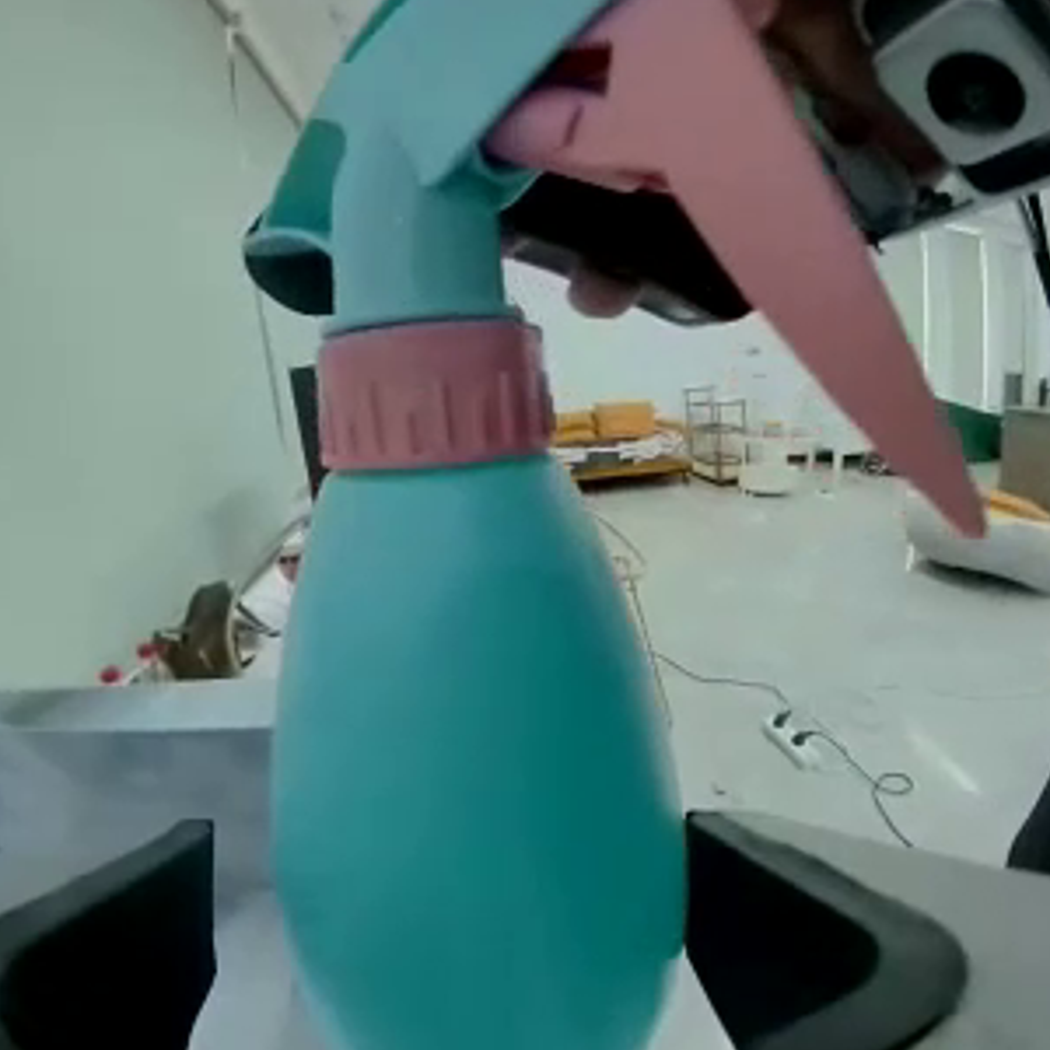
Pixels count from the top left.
At what distance from the camera does the pink collar appear (centimeters)? Number only.
=> 5.5
real length of the pink collar (centimeters)? Number only.
=> 2.6
